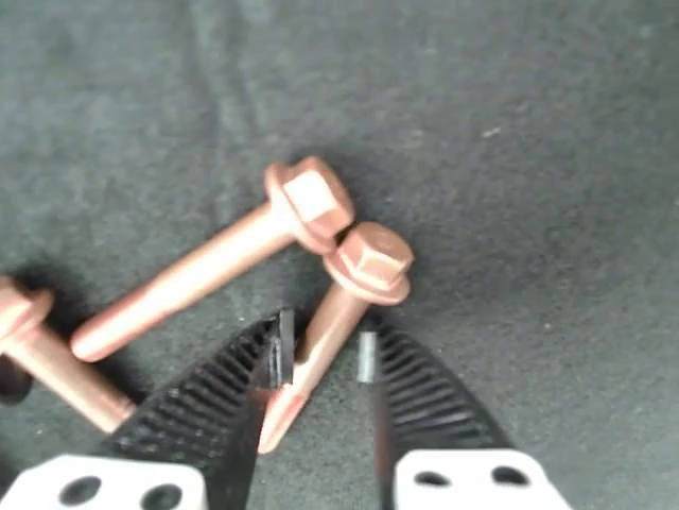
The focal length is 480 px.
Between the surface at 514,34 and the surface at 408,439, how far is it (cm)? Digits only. 7.9
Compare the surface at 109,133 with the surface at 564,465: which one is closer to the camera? surface at 109,133
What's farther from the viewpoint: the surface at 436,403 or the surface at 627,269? surface at 627,269
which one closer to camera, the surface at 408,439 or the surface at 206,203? surface at 408,439
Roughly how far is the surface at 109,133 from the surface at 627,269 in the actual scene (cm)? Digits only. 12.7
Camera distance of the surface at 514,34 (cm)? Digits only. 9.3
